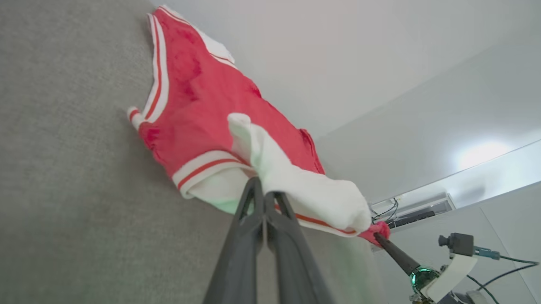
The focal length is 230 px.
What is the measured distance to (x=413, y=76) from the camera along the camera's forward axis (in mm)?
652

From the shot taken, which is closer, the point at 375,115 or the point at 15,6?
the point at 15,6

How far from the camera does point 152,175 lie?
17.9 centimetres

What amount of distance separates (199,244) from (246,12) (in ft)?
1.527

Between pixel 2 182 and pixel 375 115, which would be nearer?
pixel 2 182

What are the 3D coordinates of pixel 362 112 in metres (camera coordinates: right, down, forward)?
(0.285, -0.125, 0.741)

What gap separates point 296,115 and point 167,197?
59.5cm

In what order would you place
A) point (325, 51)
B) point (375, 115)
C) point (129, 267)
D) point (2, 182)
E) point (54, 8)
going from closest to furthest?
point (2, 182)
point (129, 267)
point (54, 8)
point (325, 51)
point (375, 115)

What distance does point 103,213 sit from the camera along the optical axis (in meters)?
0.143

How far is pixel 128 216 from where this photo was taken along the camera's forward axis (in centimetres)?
15.4

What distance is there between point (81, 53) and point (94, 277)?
0.165 meters

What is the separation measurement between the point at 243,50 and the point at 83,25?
0.392 metres

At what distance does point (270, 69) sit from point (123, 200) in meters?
0.512

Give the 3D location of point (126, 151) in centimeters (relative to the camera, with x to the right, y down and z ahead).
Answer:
(-10.7, 0.0, 17.1)

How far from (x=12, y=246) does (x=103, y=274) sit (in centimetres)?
4.6

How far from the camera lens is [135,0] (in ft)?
0.858

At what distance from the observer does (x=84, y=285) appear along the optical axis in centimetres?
12.2

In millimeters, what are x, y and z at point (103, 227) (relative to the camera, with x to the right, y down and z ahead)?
(-102, 46, 140)

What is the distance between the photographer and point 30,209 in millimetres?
117

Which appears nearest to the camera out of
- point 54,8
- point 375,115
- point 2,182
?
point 2,182

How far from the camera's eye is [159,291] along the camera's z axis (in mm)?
151

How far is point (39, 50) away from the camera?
0.153 metres

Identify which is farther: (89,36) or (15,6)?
(89,36)
